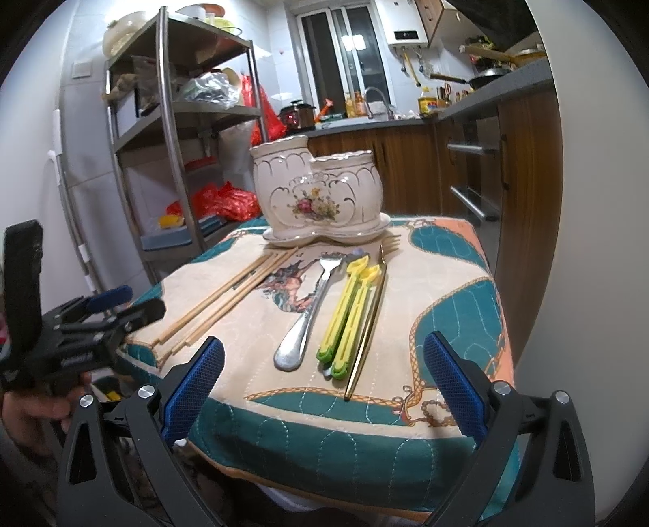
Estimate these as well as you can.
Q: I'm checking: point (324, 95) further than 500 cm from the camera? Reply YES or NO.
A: NO
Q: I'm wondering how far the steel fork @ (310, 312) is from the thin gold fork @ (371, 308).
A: Just about 5 cm.
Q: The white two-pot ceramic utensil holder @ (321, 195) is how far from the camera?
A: It's 29 cm away.
